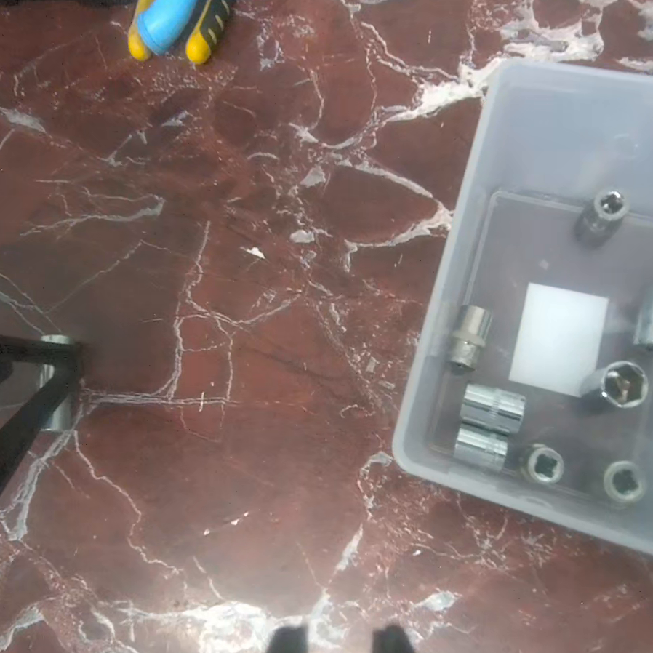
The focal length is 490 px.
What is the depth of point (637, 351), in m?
0.222
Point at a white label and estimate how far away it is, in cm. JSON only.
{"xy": [559, 342], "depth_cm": 22.8}
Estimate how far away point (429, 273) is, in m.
0.246
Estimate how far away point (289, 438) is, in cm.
24.5
